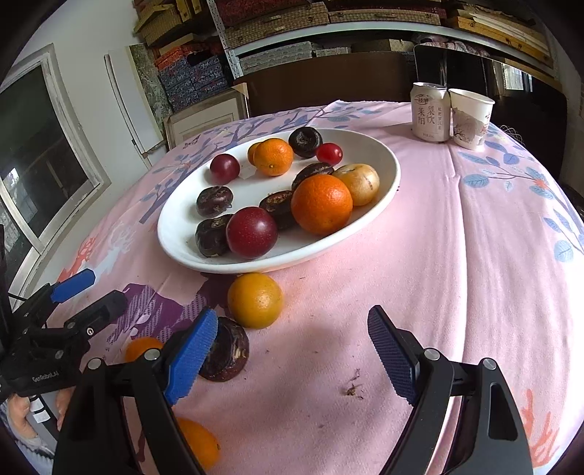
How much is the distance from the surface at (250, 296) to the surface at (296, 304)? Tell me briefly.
Just about 38 mm.
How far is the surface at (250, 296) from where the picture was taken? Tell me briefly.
The camera is 129 mm from the surface at (250, 296).
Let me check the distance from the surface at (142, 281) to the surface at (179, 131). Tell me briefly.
Roughly 1375 mm.
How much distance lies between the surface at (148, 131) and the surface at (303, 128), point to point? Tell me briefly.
Roughly 1437 mm.
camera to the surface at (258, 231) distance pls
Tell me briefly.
Estimated at 155 mm.
